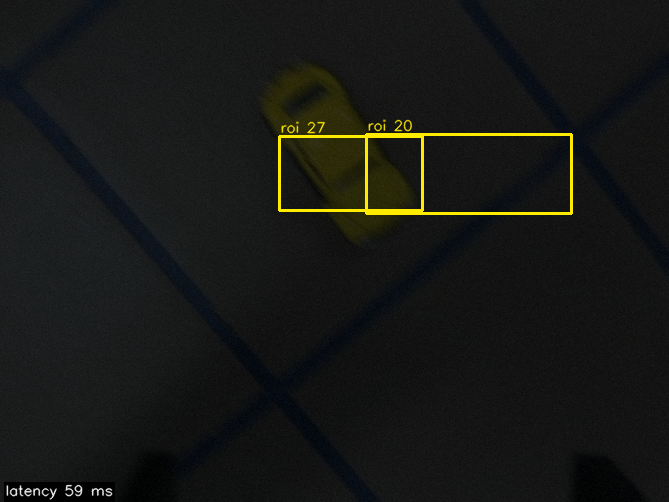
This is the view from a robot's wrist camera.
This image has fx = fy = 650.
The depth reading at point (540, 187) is 0.387 m.
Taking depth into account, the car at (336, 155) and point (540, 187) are 0.127 m apart.
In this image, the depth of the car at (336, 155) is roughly 0.352 m.
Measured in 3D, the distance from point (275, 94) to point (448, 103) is 0.101 m.
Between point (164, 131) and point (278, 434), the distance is 0.191 m.
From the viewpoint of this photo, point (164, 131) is 0.367 m away.
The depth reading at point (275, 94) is 0.357 m.
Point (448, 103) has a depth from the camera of 0.378 m.
